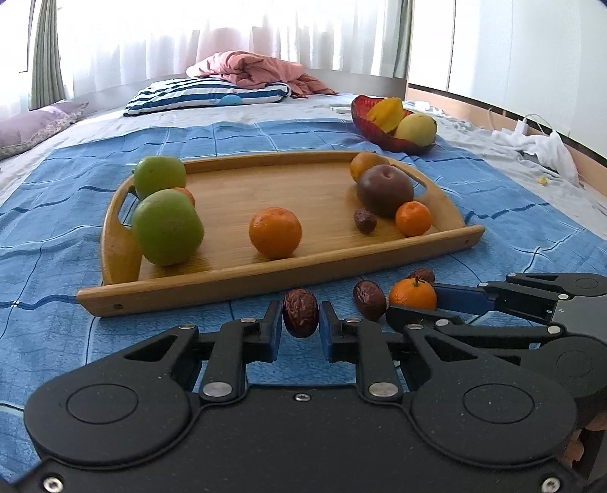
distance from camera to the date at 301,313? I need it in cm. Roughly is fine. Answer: Around 14 cm.
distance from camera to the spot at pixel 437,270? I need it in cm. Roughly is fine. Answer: Around 24 cm.
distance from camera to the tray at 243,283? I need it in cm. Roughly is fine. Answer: Around 19 cm.
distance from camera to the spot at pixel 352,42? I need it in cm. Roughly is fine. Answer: Around 151 cm.
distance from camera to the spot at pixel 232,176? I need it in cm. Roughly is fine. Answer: Around 37 cm.
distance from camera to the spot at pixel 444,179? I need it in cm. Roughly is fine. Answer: Around 41 cm.
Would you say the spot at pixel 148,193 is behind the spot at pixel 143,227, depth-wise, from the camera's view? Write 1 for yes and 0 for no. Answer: 1
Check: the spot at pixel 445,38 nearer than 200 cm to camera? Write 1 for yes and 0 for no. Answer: 1
